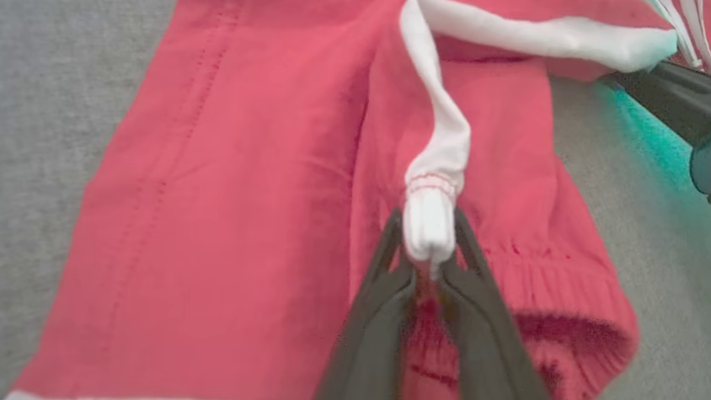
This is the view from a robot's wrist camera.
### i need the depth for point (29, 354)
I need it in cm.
Looks like 10 centimetres.

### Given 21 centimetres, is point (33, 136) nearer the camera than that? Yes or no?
yes

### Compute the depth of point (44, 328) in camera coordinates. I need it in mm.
About 99 millimetres from the camera.

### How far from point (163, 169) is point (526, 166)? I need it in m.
Estimated: 0.10 metres.

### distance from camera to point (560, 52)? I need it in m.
Approximately 0.14 metres.

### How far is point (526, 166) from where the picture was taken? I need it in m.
Roughly 0.12 metres from the viewpoint.

